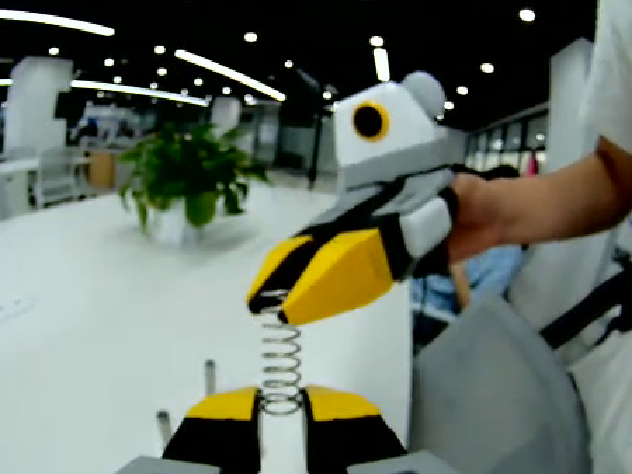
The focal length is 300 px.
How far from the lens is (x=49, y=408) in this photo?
174mm

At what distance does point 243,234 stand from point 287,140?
4.80 metres

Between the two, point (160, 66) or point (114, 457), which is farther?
point (160, 66)

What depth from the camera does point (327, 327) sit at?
46.0 cm

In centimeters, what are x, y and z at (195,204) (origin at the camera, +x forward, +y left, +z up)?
(61.2, 26.1, 7.4)

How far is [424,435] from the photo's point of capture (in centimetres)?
27.5

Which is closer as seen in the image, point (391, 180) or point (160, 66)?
point (391, 180)

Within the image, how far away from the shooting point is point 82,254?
507 mm

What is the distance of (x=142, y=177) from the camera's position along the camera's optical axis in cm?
62.0

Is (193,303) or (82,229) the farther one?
(82,229)

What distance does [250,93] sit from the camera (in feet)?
17.80

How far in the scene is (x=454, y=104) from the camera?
5054mm

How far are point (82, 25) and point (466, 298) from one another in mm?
4862

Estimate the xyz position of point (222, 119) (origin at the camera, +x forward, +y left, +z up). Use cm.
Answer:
(544.2, 180.7, 237.8)

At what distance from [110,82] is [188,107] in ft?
5.92

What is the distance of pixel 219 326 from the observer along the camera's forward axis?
1.344 ft

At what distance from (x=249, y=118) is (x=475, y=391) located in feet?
19.44
